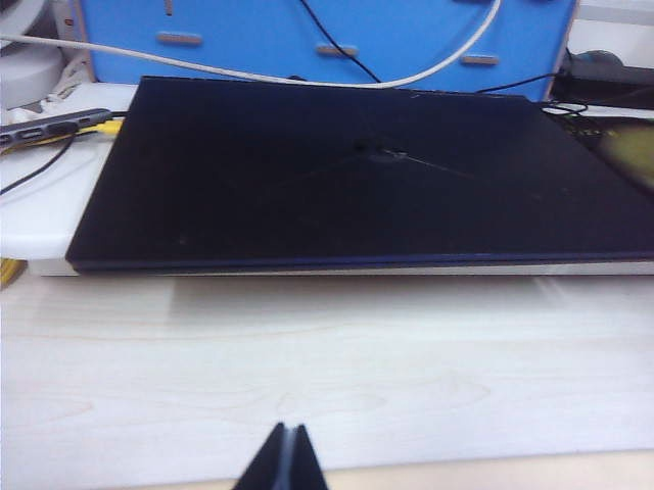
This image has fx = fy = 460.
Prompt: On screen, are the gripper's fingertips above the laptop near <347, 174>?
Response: No.

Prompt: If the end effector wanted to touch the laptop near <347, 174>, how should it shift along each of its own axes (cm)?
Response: Using the gripper's own axes, the move from the fingertips to the laptop near <347, 174> is 1.5 cm to the right, 2.3 cm down and 21.4 cm forward.

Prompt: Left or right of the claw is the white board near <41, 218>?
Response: From what I can see, left.

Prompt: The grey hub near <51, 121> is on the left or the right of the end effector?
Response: Left, as far as I can tell.

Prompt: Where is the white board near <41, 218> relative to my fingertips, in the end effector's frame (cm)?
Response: It's 16.3 cm to the left, 3.8 cm down and 17.8 cm forward in the gripper's frame.

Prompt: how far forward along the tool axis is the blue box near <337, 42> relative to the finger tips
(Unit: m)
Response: Approx. 0.429 m.

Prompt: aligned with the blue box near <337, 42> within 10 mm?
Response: No.

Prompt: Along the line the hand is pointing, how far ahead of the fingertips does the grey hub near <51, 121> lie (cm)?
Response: 25.8 cm.

